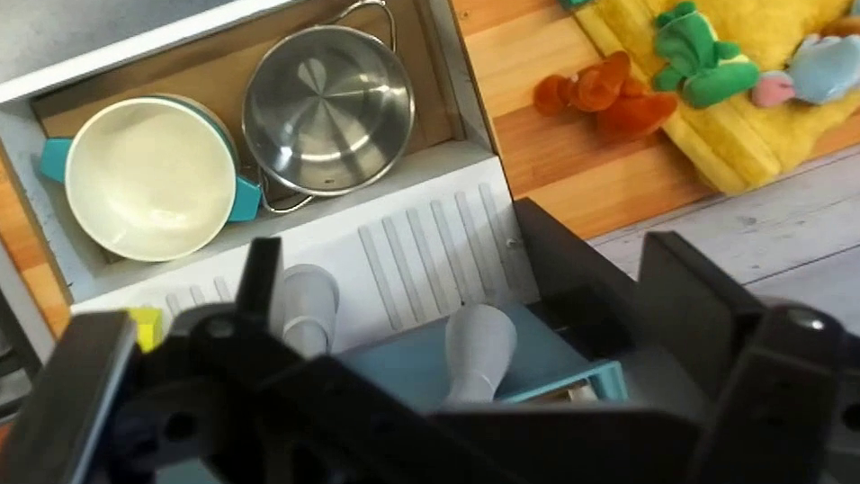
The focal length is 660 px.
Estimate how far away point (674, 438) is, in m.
0.09
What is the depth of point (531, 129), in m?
0.47
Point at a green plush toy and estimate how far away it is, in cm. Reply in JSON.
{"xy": [710, 69], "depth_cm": 43.0}
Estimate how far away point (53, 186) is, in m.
0.50
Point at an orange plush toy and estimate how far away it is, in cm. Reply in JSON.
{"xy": [602, 92], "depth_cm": 43.4}
